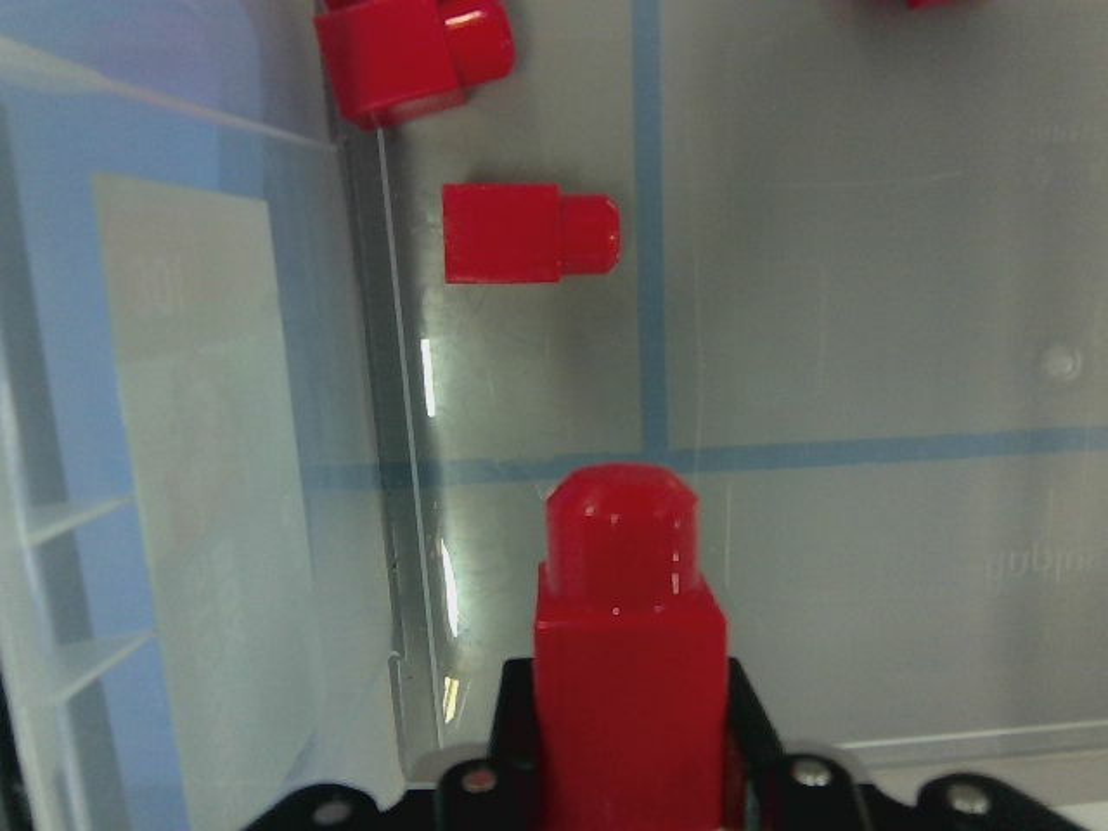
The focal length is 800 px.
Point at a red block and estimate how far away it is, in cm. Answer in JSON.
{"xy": [629, 618], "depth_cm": 12.8}
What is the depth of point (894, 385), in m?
0.305
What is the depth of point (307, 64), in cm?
25.6
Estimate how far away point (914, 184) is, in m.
0.291
